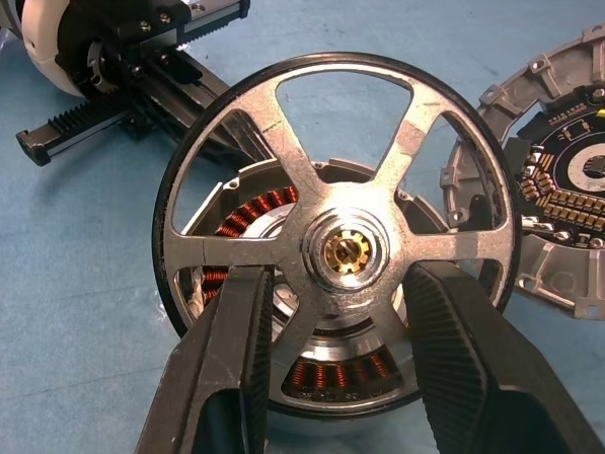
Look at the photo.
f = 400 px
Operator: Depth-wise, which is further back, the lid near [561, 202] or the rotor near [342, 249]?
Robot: lid
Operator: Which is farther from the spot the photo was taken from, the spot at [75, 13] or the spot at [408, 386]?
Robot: spot at [75, 13]
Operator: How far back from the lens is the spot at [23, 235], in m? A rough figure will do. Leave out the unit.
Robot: 0.16
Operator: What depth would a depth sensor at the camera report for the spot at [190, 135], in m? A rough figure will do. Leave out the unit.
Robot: 0.09
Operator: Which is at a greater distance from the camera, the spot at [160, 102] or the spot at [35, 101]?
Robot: spot at [35, 101]
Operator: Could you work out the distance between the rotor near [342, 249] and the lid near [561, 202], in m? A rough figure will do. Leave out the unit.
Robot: 0.08
